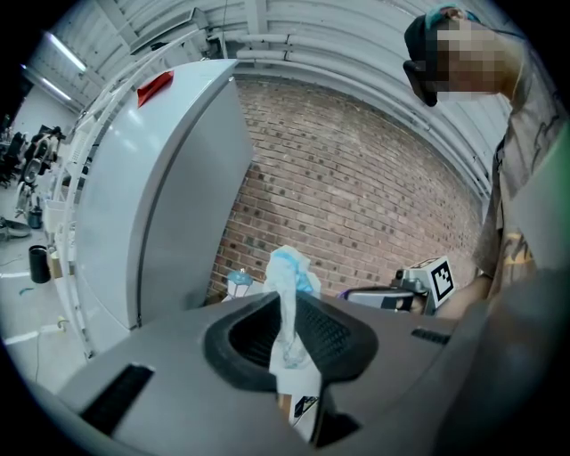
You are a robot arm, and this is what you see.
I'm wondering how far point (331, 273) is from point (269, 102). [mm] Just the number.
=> 1367
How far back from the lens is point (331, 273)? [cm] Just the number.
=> 78.7
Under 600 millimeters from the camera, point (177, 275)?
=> Yes.
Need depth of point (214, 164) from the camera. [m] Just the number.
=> 0.431
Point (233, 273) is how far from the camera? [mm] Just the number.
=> 349
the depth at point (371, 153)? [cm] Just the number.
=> 85.4
